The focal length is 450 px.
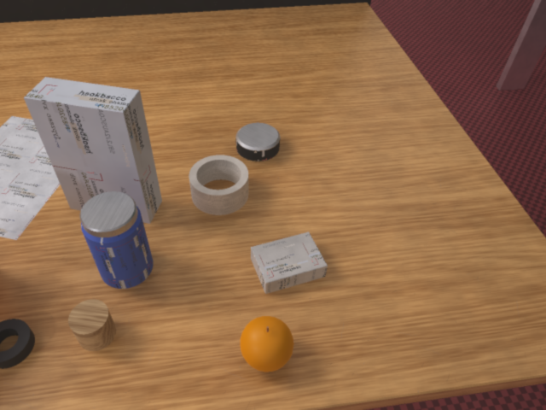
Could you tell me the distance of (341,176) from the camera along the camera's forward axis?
83.9cm

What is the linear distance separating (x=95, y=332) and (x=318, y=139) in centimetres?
55.8

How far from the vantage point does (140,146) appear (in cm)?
65.1

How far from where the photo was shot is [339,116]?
3.181ft

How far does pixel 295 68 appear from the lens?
1.101 m

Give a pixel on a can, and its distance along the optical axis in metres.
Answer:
[258, 142], 0.845 metres

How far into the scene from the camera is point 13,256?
0.684 meters

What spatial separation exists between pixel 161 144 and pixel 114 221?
0.347 metres

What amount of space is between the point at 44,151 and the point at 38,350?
42.7cm

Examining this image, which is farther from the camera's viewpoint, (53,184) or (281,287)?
(53,184)

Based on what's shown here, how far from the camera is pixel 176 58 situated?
112.0cm

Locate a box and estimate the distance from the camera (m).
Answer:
(287, 262), 0.662 m

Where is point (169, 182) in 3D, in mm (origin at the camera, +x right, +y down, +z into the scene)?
(-189, -41, 812)

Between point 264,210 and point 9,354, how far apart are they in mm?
427

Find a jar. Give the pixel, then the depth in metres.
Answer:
[117,239], 0.572 metres

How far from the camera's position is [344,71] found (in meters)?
1.100

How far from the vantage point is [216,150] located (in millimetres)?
878

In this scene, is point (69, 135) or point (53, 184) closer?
point (69, 135)

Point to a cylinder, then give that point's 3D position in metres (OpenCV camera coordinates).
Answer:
[92,325], at (-0.229, 0.152, 0.560)

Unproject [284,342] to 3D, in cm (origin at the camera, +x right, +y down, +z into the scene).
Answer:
(1.4, 16.7, 54.7)
